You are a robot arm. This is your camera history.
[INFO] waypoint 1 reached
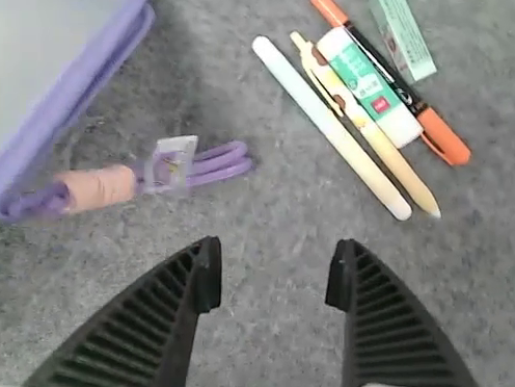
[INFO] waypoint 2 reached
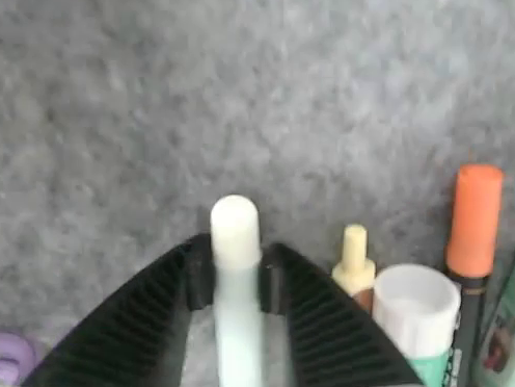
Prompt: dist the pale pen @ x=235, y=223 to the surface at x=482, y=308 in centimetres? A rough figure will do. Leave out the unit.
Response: 7

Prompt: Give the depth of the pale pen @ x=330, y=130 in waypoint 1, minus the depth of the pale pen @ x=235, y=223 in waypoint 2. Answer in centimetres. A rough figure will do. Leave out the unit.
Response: 17

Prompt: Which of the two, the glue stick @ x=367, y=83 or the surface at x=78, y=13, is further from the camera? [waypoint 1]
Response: glue stick @ x=367, y=83

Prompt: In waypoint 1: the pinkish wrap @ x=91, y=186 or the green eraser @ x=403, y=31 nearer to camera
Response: pinkish wrap

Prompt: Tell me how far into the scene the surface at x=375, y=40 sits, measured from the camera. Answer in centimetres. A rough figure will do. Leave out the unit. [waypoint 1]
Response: 30

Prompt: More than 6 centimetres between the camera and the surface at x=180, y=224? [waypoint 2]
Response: Yes.

